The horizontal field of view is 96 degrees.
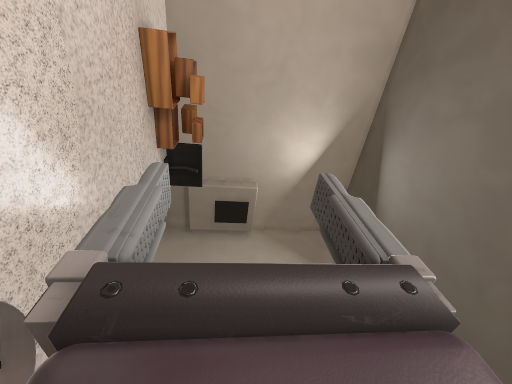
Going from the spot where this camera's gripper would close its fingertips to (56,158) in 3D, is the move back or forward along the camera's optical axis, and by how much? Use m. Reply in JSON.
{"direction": "forward", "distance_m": 0.445}

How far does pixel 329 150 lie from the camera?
2.848 meters

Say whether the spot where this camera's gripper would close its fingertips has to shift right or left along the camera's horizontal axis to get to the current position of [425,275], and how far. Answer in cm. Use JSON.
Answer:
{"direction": "right", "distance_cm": 6.7}

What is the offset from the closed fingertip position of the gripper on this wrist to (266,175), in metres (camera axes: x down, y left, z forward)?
(-0.206, -0.140, 2.795)

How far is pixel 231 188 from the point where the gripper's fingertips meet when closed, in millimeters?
2690

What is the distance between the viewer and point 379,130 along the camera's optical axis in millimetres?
2569

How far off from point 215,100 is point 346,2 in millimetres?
1491

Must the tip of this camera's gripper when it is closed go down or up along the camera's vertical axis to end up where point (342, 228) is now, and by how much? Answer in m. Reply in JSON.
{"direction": "down", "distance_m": 0.022}

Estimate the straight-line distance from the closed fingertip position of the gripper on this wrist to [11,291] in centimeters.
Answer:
64.2

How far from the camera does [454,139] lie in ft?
5.642

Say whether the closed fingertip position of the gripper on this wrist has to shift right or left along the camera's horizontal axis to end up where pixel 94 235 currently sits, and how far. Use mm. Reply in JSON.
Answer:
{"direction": "left", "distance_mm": 50}

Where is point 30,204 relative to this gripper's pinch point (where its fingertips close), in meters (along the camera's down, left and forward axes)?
(0.032, 0.502, 0.371)

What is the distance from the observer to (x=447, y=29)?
5.971ft

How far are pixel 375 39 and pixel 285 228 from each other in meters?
2.455

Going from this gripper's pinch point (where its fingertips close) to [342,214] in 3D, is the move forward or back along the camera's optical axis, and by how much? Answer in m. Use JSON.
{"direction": "back", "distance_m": 0.037}

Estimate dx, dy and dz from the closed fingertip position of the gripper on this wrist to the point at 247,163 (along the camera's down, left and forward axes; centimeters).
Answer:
(-34.5, 9.7, 268.4)

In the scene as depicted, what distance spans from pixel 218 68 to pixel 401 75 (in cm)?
179.8

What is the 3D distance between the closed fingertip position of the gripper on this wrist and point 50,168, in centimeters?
66.3

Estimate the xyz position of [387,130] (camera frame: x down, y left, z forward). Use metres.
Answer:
(-0.646, -1.381, 2.441)

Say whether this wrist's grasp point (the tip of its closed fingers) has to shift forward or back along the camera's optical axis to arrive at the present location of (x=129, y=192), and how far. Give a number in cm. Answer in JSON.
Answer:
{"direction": "back", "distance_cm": 4.7}
